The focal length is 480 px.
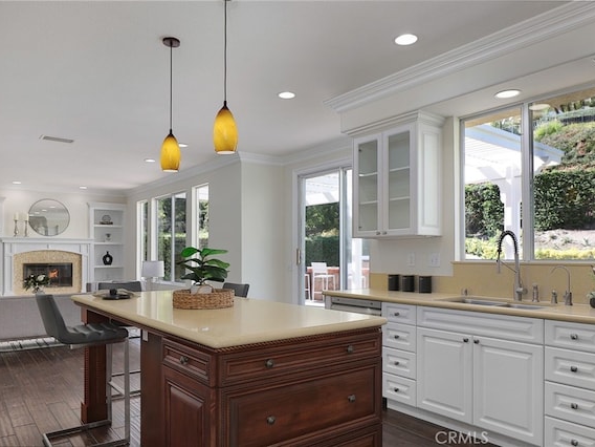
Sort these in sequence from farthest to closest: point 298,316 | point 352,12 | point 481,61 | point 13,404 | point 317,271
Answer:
point 317,271 > point 13,404 > point 481,61 > point 352,12 > point 298,316

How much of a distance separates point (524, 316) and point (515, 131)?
1.63m

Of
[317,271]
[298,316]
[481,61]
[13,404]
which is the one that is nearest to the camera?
[298,316]

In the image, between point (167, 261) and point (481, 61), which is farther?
point (167, 261)

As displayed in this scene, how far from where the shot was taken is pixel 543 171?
11.8 ft

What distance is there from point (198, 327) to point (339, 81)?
268 cm

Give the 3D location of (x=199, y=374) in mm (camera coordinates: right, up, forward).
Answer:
(-377, -579, 1864)

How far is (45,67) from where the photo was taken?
3.70 metres

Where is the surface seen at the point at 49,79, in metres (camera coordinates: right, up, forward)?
(-2.02, 1.17, 3.94)

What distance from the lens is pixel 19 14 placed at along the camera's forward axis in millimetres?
2869

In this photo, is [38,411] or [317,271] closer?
[38,411]

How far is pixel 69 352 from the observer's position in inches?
234

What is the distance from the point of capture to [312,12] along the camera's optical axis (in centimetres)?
284

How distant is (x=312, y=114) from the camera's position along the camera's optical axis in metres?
4.97

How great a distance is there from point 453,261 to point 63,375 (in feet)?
12.9

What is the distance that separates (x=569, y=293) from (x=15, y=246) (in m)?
10.1

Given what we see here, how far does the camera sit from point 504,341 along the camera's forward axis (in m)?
2.96

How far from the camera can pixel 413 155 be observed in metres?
4.00

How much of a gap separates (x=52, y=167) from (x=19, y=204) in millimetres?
2861

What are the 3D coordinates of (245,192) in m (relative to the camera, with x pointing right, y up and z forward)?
(-0.73, 0.44, 6.82)

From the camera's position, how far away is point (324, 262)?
21.1ft

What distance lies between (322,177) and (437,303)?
3458 mm

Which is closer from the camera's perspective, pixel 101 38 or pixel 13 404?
pixel 101 38
